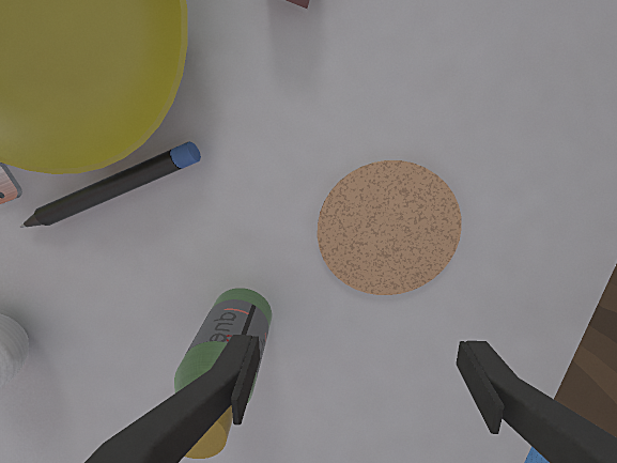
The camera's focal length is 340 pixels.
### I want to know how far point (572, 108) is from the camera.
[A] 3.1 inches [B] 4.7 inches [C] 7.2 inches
C

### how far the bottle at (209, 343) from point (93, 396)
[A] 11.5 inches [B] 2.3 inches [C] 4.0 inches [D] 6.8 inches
D

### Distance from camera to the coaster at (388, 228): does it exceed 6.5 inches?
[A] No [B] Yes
B

